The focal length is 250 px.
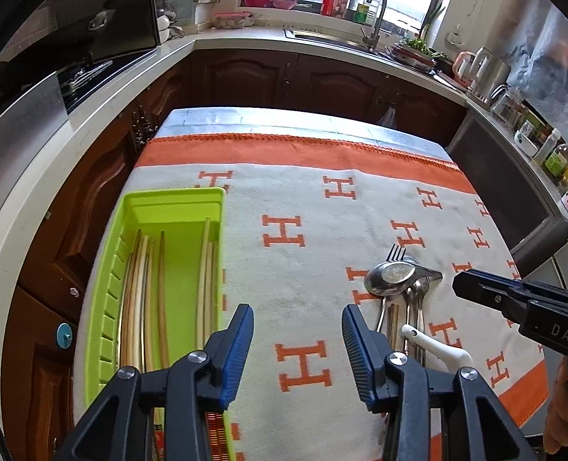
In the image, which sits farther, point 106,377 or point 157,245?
point 157,245

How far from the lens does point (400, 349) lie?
8.27 inches

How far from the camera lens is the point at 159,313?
20.0cm

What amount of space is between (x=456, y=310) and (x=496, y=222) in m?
0.681

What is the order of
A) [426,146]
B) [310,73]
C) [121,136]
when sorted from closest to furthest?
1. [121,136]
2. [426,146]
3. [310,73]

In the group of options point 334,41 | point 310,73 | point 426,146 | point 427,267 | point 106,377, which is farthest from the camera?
point 334,41

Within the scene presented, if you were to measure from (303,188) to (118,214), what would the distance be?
0.761 ft

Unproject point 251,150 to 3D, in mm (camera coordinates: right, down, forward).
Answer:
(-52, -126, 369)

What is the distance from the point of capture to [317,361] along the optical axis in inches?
7.80

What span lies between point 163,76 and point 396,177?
590 mm

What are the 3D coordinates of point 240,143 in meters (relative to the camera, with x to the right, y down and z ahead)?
(-0.070, -0.141, 0.378)

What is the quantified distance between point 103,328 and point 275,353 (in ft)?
0.517

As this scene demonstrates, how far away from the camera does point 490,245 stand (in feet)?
1.094

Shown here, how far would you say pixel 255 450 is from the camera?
0.141 meters

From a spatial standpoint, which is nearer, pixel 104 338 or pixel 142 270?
pixel 104 338

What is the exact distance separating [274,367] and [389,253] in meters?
0.191

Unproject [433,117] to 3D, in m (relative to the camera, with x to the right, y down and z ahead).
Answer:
(0.620, -0.494, 0.823)

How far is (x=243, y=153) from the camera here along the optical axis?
362 mm

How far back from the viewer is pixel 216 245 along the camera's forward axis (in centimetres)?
25.0

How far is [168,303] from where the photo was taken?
210 millimetres

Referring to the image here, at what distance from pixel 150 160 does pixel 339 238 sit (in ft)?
0.990

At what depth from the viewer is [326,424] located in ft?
0.531

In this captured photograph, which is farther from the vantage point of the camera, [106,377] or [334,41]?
[334,41]
